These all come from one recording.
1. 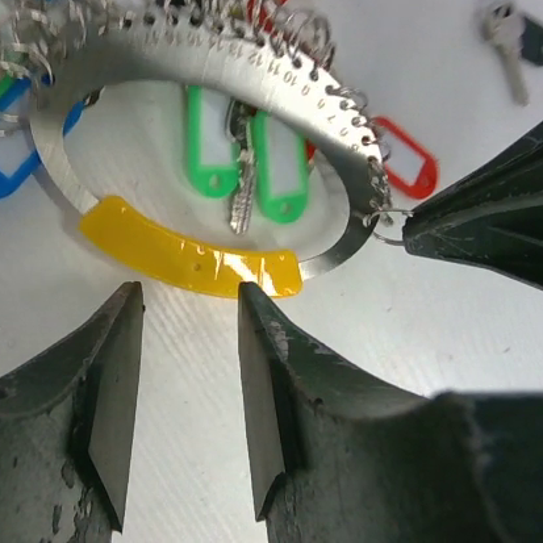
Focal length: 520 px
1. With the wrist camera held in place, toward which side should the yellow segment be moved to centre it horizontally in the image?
right
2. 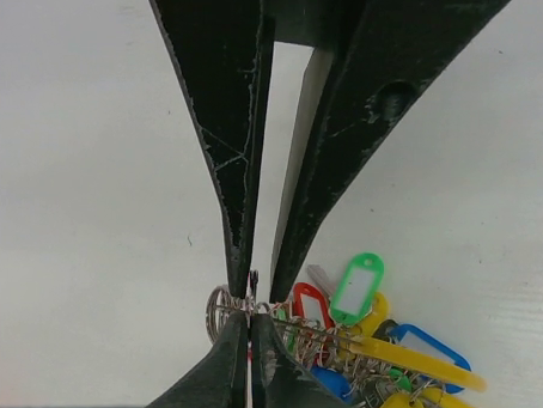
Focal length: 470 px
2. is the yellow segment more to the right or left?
right
